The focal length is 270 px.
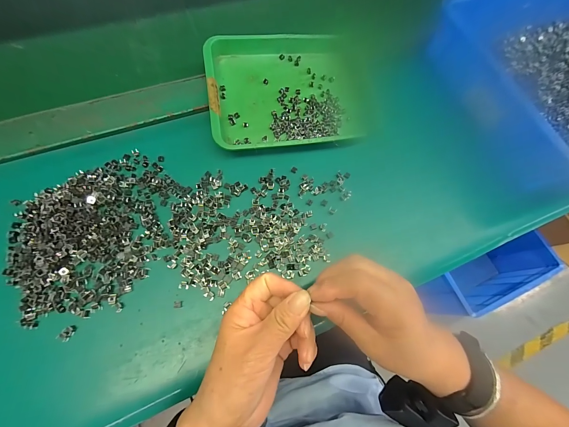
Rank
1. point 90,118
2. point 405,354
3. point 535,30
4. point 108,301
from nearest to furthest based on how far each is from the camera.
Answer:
point 405,354 < point 108,301 < point 90,118 < point 535,30

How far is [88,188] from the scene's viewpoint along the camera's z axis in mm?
288

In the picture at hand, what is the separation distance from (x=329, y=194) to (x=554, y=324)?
131.9 cm

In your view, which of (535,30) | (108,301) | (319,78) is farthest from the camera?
(535,30)

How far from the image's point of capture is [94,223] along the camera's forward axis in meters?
0.28

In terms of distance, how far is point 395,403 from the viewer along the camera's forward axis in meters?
0.24

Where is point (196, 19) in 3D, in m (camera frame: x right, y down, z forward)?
(-0.135, -0.297, 0.407)

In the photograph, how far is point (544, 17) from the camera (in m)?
0.44

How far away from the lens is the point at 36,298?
0.25 metres

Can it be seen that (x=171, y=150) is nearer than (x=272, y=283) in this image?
No

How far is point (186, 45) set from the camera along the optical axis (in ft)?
1.27

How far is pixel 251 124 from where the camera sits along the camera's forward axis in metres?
0.34

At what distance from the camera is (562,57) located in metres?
0.40

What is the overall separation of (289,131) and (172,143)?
0.482ft

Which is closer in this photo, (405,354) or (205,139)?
(405,354)

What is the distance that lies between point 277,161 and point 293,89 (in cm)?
11.2

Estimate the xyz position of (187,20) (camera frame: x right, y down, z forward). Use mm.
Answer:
(-148, -295, 405)

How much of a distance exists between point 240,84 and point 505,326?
1348mm

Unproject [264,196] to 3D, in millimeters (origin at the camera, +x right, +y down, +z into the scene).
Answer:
(-23, -20, 311)

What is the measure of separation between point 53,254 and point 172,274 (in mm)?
114

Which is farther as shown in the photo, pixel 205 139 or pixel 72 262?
pixel 205 139

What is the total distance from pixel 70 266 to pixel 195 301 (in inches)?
5.00

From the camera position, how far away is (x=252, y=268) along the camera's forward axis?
0.918ft
